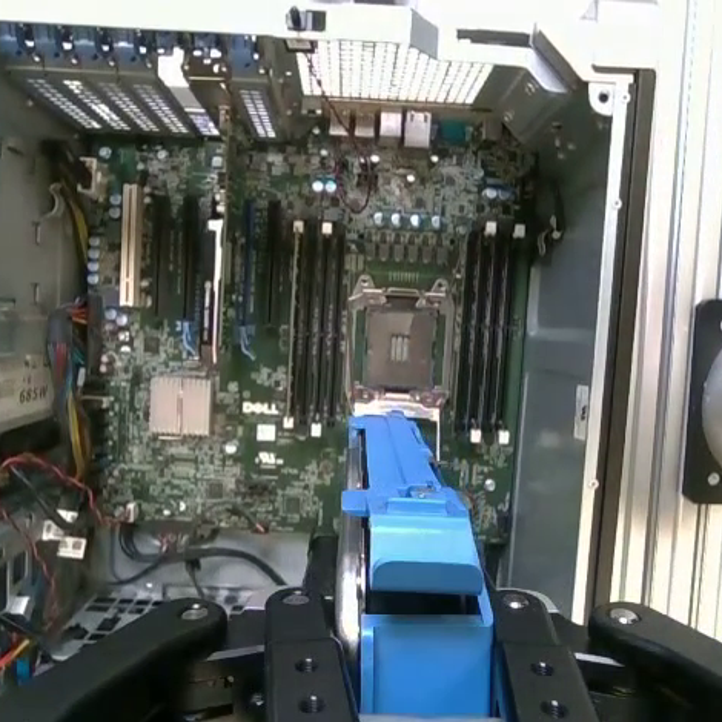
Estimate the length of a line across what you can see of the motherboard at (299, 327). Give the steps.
Physical size ≈ 31.8 cm
Endpoints: (90, 321), (522, 335)
Size in the image = √((522 − 90)² + (335 − 321)²) = 432 px
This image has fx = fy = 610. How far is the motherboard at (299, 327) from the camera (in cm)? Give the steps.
Distance from the camera = focal length × physical size / size in the image = 610 × 31.8 / 432 = 44.9 cm
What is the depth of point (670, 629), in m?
0.11
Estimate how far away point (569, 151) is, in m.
0.38
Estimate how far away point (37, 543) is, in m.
0.41
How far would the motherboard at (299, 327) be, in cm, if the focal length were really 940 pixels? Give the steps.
Distance from the camera = focal length × physical size / size in the image = 940 × 31.8 / 432 = 69.2 cm
